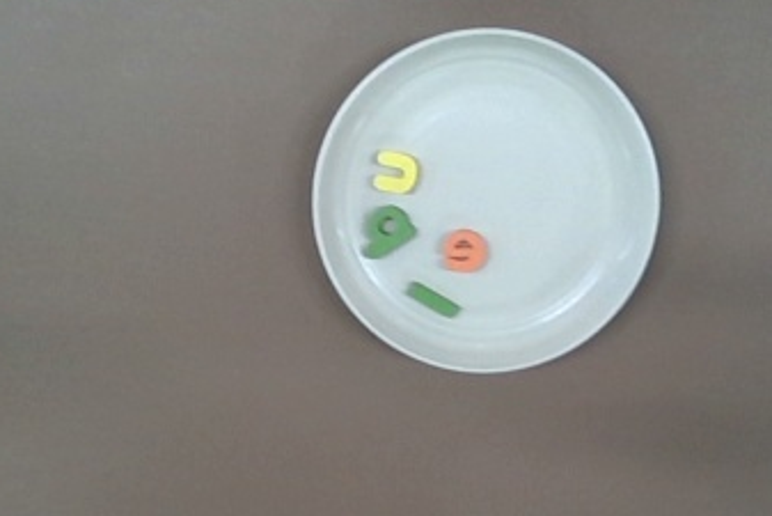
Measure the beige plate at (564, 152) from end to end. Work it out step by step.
True size ≈ 20.0 cm
Endpoints: (312, 200), (660, 200)
Size in the image = 660 - 312 = 348 px
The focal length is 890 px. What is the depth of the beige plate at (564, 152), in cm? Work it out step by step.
Distance from the camera = focal length * true size / size in the image = 890 * 20.0 / 348 = 51.1 cm
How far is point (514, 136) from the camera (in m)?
0.517
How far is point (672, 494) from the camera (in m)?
0.577
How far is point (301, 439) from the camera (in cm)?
58.7
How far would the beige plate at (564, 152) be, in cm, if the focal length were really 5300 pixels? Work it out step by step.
Distance from the camera = focal length * true size / size in the image = 5300 * 20.0 / 348 = 304.6 cm
